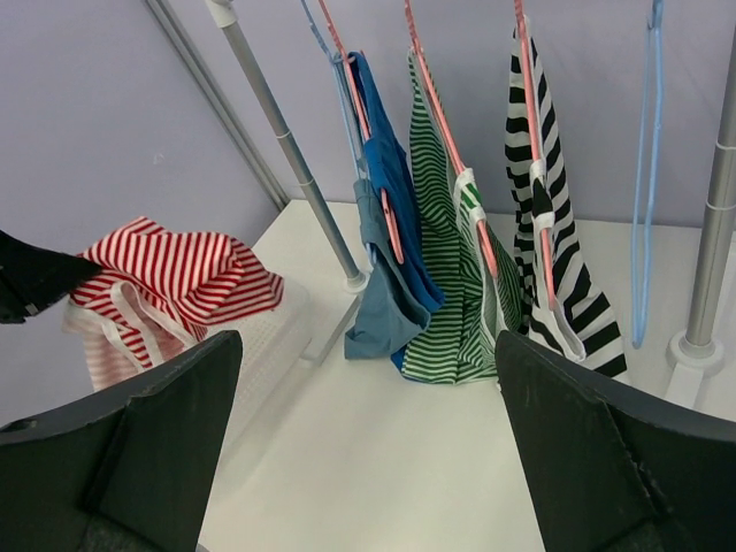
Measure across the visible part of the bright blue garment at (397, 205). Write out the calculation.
Real span: about 32.8 cm
Opposite edges: (357, 53), (425, 308)
Span in the image = sqrt((425 - 357)^2 + (308 - 53)^2) = 264 px
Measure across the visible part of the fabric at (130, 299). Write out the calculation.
Real span: about 19.6 cm
Opposite edges: (67, 331), (243, 244)
Span in the image = sqrt((243 - 67)^2 + (331 - 244)^2) = 196 px
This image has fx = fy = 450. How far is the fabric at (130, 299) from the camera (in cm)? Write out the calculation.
Depth = focal length * real span / span in the image = 450 * 19.6 / 196 = 45.0 cm
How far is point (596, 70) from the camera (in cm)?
57.6
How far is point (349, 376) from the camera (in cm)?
72.2
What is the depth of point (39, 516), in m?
0.061
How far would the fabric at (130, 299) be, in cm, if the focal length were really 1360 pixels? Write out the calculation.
Depth = focal length * real span / span in the image = 1360 * 19.6 / 196 = 136.0 cm
